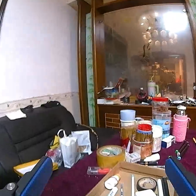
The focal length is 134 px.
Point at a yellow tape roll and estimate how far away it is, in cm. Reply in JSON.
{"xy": [110, 156], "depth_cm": 44.9}
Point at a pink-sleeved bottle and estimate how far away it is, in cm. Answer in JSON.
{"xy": [179, 125], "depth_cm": 60.7}
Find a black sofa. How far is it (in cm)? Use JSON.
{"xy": [1, 140], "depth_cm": 79.2}
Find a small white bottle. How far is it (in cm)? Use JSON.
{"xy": [111, 181], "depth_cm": 34.5}
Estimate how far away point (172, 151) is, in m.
0.544
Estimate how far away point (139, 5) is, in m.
1.303
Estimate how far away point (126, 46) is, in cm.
152.2
